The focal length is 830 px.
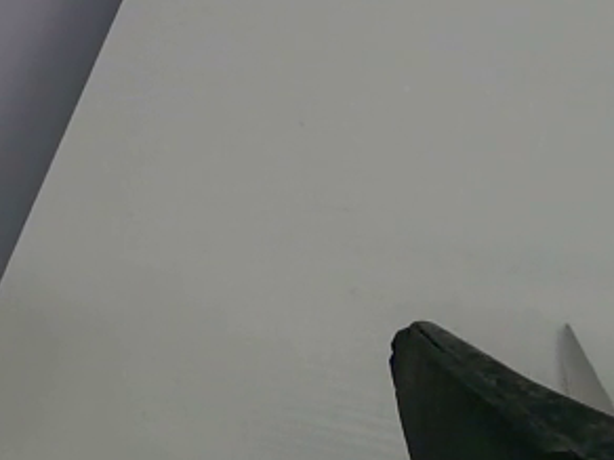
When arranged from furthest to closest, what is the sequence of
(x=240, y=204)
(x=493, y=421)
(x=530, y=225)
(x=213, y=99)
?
(x=213, y=99), (x=240, y=204), (x=530, y=225), (x=493, y=421)

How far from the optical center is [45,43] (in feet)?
1.409

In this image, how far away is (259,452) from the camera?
0.301m

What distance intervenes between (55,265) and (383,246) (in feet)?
0.469

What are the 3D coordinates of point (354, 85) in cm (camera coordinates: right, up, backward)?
(2.1, 6.7, -38.9)

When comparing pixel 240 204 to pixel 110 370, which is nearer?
pixel 110 370

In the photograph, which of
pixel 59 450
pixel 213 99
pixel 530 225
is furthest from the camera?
pixel 213 99

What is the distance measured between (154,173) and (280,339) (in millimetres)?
105

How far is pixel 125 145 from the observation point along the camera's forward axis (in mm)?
387

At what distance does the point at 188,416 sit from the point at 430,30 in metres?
0.214

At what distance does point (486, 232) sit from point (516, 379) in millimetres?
230

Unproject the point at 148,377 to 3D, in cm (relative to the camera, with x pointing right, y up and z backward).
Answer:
(-6.3, -5.9, -32.2)

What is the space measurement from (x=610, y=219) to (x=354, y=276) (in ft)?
0.331

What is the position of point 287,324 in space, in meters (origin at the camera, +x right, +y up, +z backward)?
(-0.009, -0.038, -0.328)

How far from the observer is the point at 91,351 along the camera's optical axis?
33.1 centimetres

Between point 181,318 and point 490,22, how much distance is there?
20.1 cm

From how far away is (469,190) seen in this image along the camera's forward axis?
351 millimetres

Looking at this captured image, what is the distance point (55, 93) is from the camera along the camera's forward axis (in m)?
0.432

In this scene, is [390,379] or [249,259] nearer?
[390,379]

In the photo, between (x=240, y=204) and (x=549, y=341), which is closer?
(x=549, y=341)

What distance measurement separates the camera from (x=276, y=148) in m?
0.375

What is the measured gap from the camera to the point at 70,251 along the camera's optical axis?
14.13 inches

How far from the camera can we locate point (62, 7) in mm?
440
